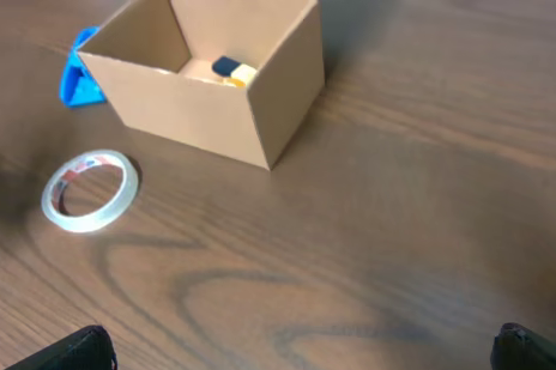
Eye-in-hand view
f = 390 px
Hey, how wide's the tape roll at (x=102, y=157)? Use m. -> 0.094 m
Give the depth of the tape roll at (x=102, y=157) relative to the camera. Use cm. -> 40.4 cm
